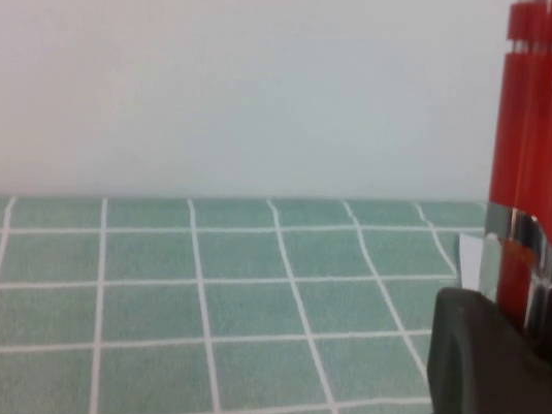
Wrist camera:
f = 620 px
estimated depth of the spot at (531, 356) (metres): 0.088
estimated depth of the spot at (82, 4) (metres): 0.308
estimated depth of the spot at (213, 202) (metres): 0.385
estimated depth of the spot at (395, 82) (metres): 0.368
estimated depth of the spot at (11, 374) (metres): 0.254
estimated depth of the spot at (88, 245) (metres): 0.333
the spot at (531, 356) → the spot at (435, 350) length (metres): 0.029
